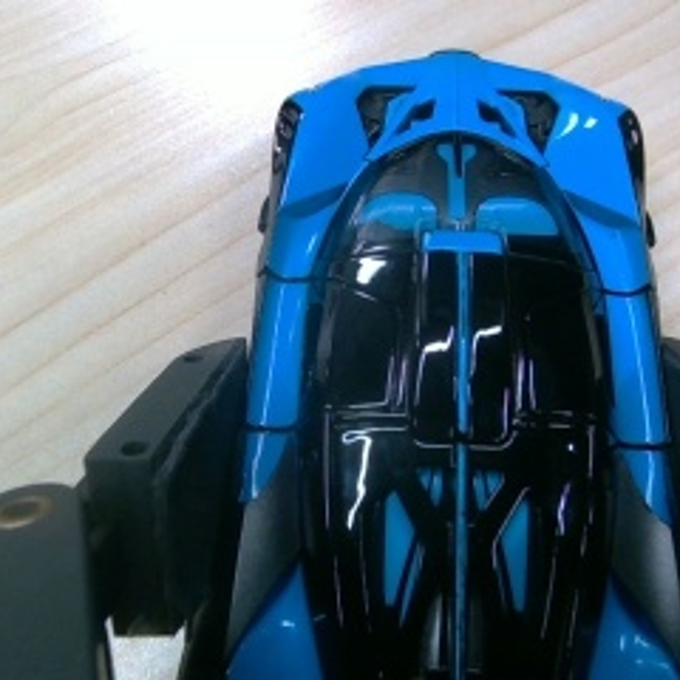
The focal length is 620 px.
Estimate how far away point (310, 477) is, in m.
0.075
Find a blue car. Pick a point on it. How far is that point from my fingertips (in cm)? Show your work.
Where the fingertips would meet: at (438, 381), depth ≈ 11.4 cm
Blue car: at (463, 551), depth ≈ 7.0 cm
Ahead = object depth - fingertip depth = 7.0 - 11.4 = -4.4 cm
Right of the fingertips ≈ -0.1 cm
Down from the fingertips ≈ 1.6 cm
Distance = √(ahead² + right² + down²) = √((-4.4)² + (-0.1)² + 1.6²) = 4.7 cm
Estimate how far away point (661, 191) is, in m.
0.135
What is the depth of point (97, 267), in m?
0.130
